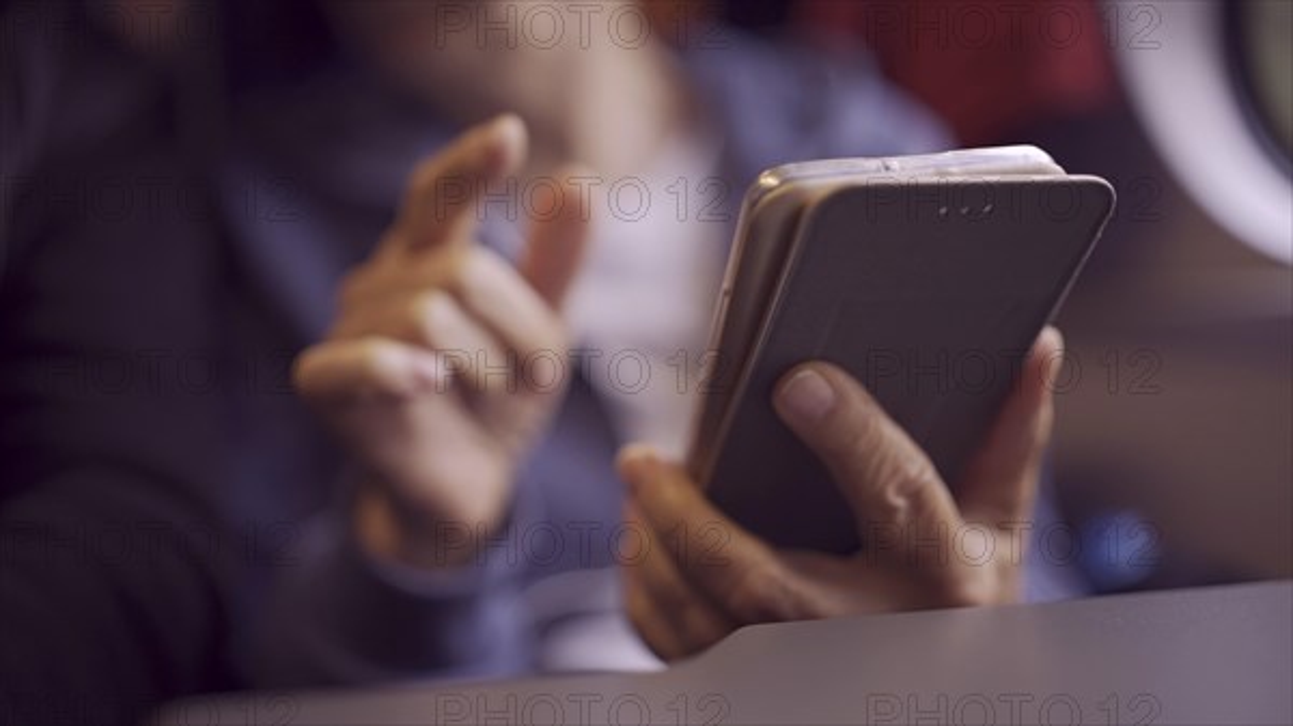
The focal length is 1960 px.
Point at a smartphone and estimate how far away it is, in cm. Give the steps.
Pixel: (882, 315)
Edge pixels: (697, 479), (1050, 160)
Span in pixels = √((1050 - 697)² + (479 - 160)²) = 476 px
Physical span ≈ 11.7 cm
Distance from the camera = focal length × physical span / span in pixels = 1960 × 11.7 / 476 = 48.2 cm
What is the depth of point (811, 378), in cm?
48.8
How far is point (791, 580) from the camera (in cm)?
51.9
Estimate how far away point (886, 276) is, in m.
0.478
